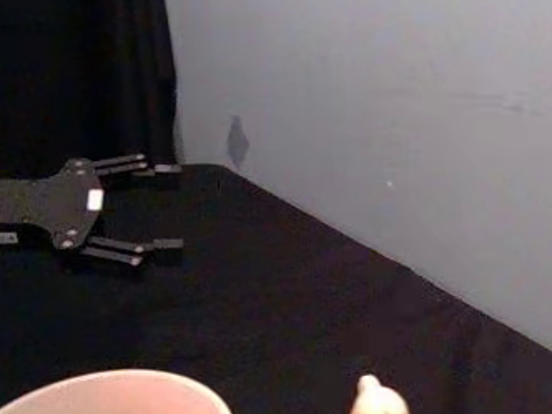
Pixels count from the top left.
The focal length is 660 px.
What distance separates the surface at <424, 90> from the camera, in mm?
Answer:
roughly 567 mm
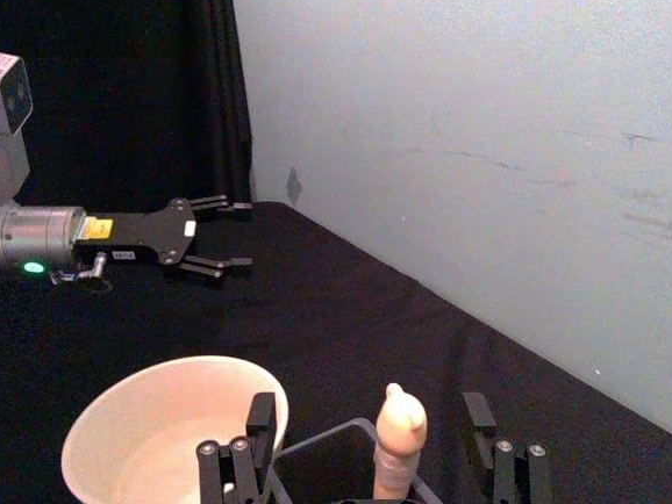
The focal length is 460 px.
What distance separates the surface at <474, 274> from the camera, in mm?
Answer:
roughly 522 mm
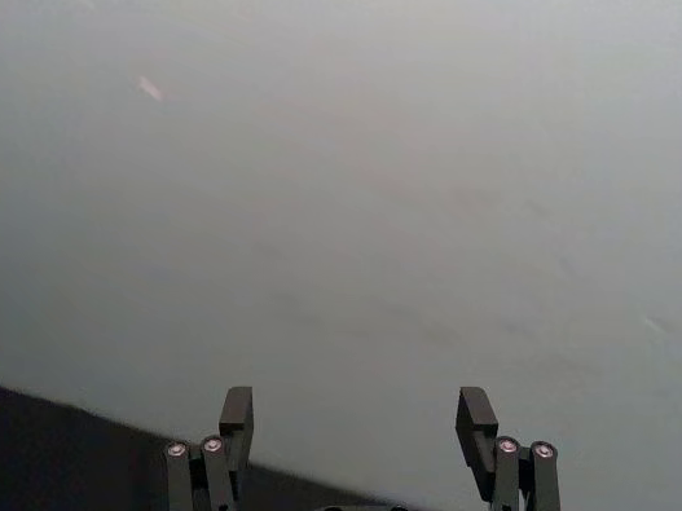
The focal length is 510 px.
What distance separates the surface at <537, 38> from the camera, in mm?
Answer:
roughly 366 mm
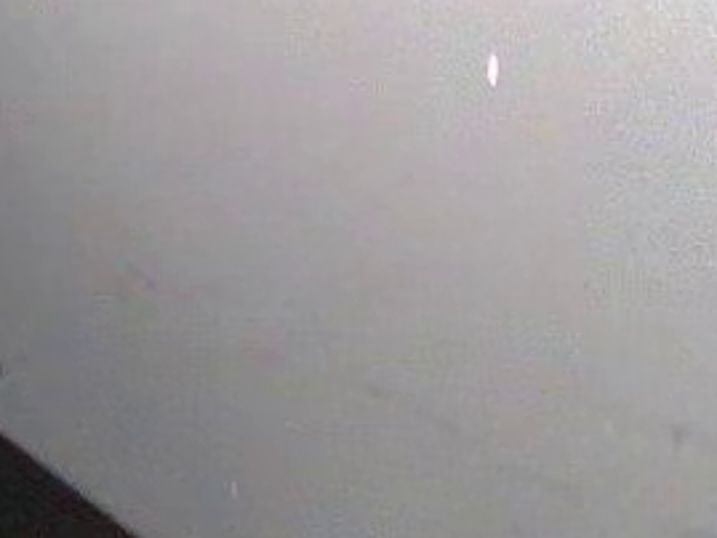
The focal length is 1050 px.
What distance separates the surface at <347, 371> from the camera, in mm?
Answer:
roughly 605 mm
